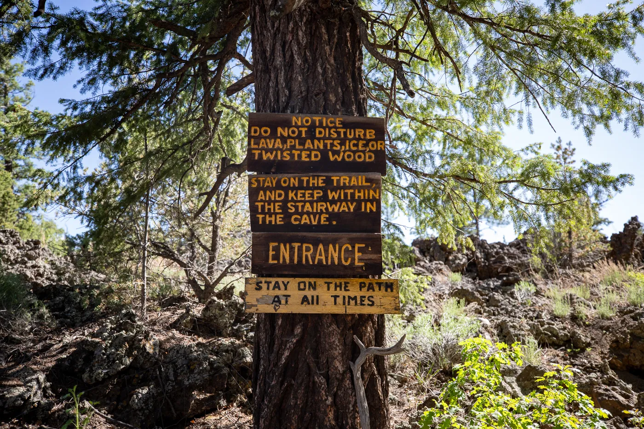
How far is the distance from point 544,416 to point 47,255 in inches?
367

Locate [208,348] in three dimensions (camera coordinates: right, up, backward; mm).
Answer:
(-1270, -1499, -4586)

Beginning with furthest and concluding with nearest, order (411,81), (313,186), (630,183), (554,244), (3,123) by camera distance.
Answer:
(554,244) > (411,81) > (3,123) > (630,183) > (313,186)

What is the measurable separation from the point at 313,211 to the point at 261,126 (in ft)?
2.30

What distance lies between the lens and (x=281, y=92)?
3057mm

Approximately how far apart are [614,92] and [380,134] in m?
2.30

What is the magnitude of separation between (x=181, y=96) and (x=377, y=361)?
4.10 m

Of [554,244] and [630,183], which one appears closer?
[630,183]

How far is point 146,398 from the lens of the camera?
12.9 feet

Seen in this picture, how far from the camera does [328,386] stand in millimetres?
2562

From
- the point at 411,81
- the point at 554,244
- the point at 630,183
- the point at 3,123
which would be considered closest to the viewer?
the point at 630,183

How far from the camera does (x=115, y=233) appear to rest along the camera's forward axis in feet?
16.2

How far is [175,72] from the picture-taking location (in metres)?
4.38

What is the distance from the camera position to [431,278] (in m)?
8.87

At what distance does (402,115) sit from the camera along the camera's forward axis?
187 inches

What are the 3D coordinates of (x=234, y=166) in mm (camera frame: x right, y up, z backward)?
(-858, 473, -4008)

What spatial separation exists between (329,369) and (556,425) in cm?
160

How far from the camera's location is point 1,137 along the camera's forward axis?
4676 millimetres

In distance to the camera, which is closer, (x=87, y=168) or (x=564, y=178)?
(x=564, y=178)

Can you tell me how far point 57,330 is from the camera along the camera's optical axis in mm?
5293

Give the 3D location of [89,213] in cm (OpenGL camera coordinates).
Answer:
(-283, 1, -496)

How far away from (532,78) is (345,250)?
2.67m

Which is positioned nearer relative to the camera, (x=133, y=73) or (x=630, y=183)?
(x=630, y=183)
